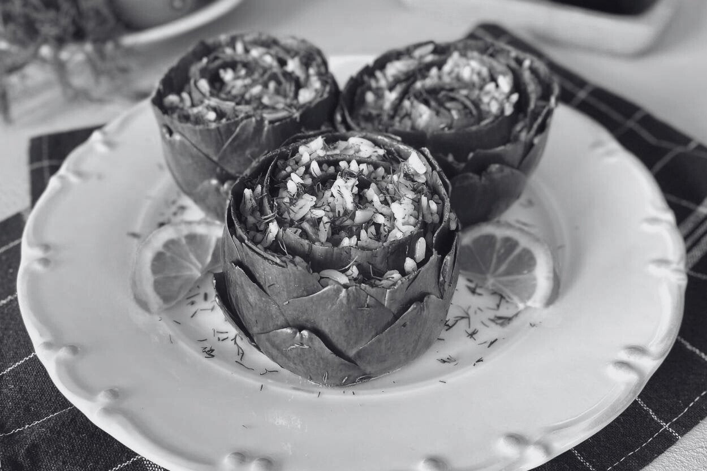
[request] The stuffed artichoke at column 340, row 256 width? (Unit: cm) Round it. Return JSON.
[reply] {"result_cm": 9}
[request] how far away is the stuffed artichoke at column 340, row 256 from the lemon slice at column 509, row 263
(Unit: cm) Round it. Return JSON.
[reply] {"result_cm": 10}
